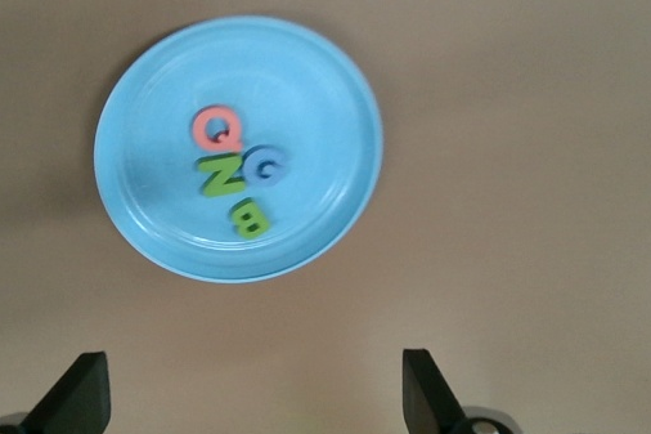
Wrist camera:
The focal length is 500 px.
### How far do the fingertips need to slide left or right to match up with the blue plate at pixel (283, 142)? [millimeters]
9 to the right

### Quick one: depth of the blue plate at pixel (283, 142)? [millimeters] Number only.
364

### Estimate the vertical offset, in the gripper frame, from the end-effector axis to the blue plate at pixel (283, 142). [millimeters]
61 up

